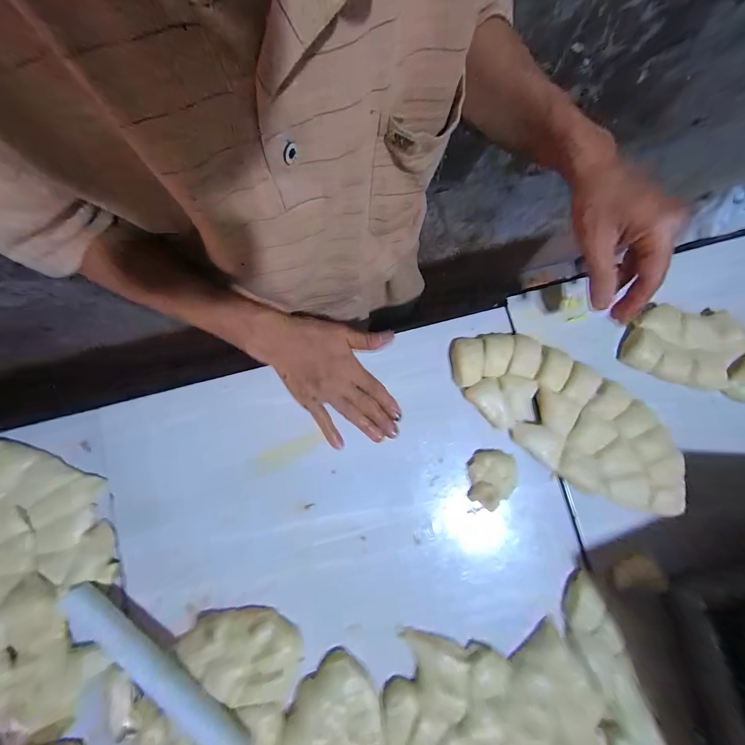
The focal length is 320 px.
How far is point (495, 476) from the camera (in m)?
0.33
